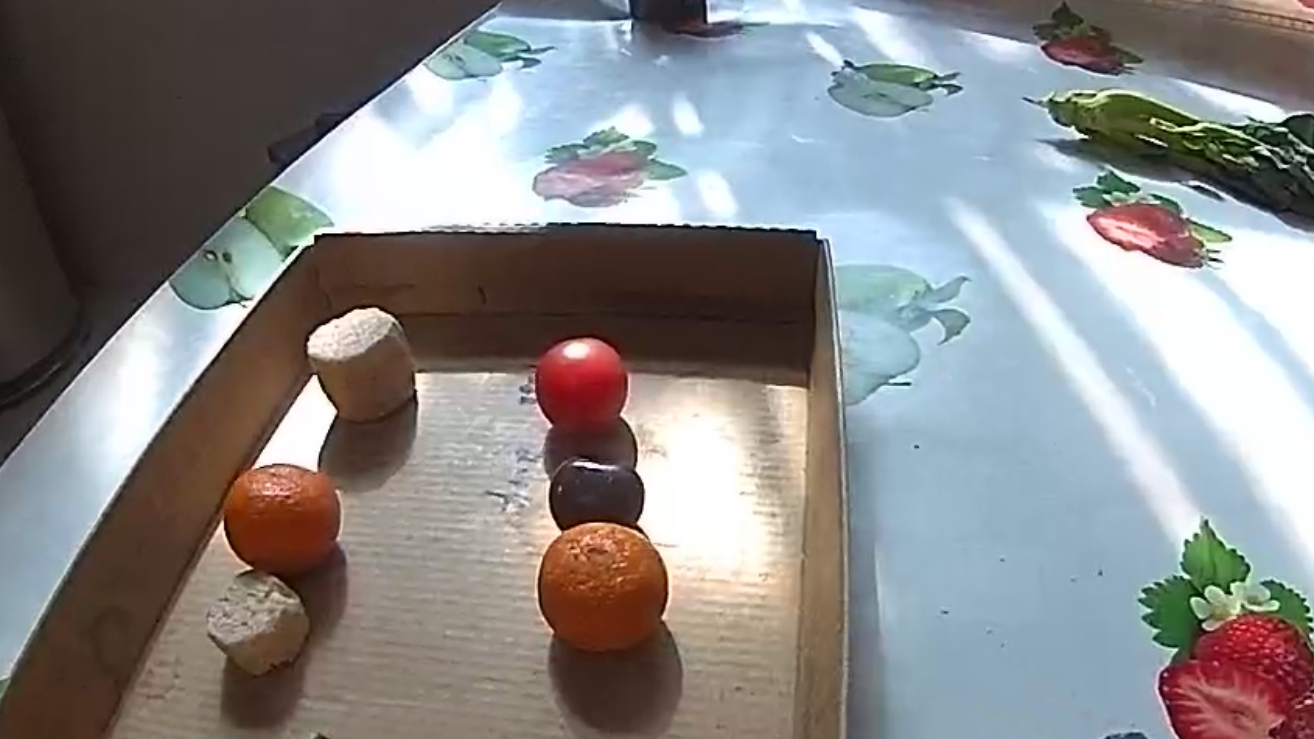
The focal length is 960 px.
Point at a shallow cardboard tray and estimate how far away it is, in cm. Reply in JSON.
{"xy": [831, 607], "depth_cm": 21.9}
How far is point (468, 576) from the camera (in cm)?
26.2
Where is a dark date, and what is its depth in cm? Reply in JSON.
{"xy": [597, 493], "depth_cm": 25.8}
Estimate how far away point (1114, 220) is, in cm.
40.7
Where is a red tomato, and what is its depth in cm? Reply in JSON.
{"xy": [582, 381], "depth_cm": 28.7}
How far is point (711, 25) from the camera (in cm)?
62.0
